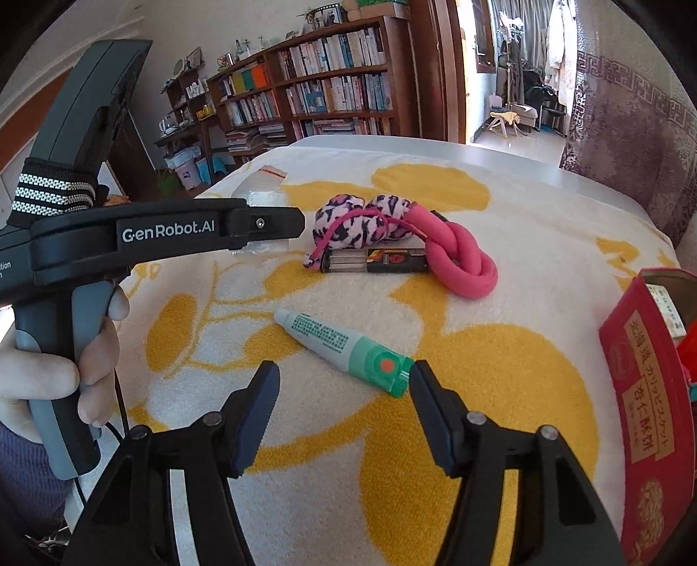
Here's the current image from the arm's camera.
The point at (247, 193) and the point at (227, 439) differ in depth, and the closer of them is the point at (227, 439).
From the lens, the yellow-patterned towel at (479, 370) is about 13 centimetres away.
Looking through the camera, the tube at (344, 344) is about 15 centimetres away.
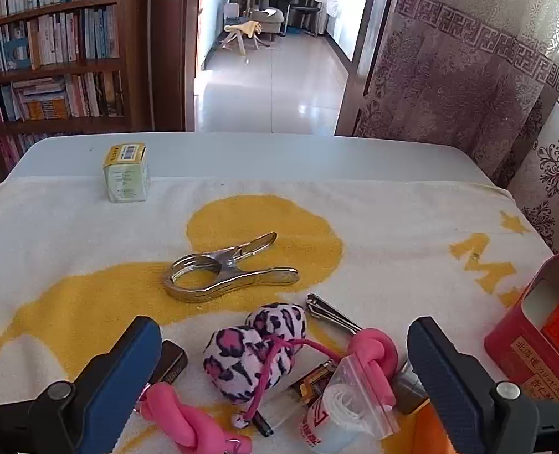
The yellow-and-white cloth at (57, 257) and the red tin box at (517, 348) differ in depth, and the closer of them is the red tin box.
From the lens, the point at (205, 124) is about 202 centimetres away.
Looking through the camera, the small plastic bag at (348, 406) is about 18 centimetres away.
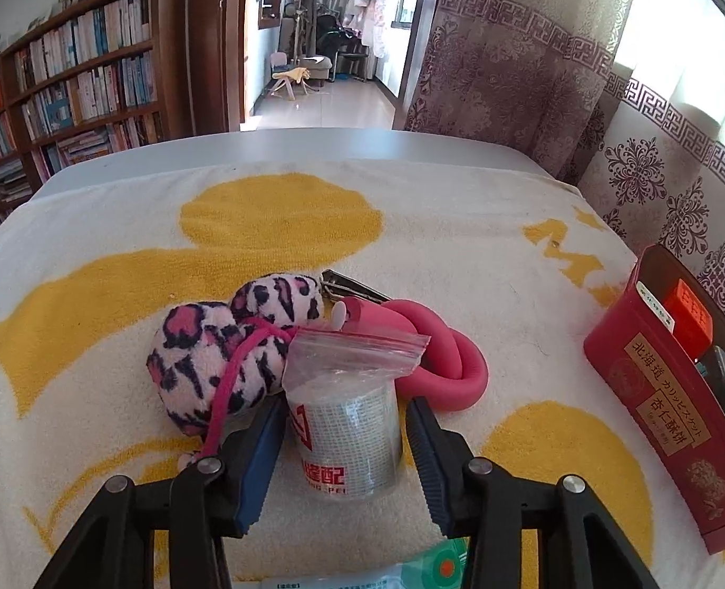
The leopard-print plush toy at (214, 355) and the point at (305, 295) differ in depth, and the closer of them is the leopard-print plush toy at (214, 355).
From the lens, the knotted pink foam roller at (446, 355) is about 14 centimetres away.
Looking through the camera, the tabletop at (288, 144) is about 35 centimetres away.
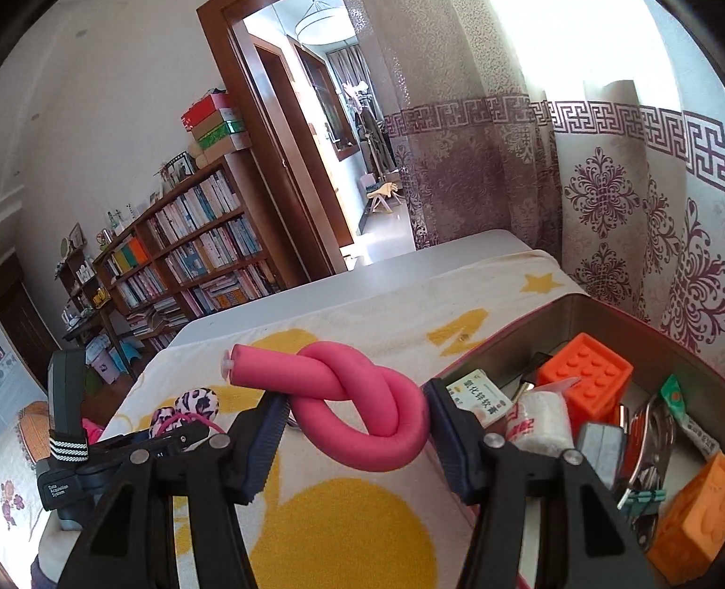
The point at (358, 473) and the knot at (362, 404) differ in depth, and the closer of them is the knot at (362, 404).
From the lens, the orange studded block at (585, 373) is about 14 centimetres away.
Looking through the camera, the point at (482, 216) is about 50 centimetres away.
